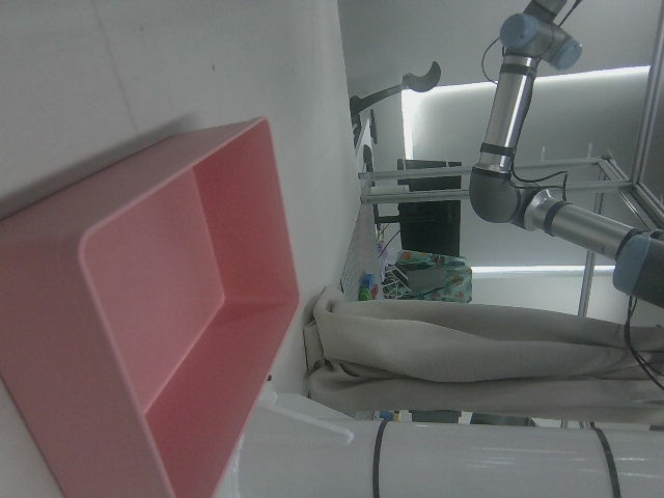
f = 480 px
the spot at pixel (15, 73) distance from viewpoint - 0.323 m
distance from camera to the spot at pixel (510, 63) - 1.111 m
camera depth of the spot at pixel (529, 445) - 0.558 m
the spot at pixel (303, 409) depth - 0.720 m
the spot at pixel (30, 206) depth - 0.325 m
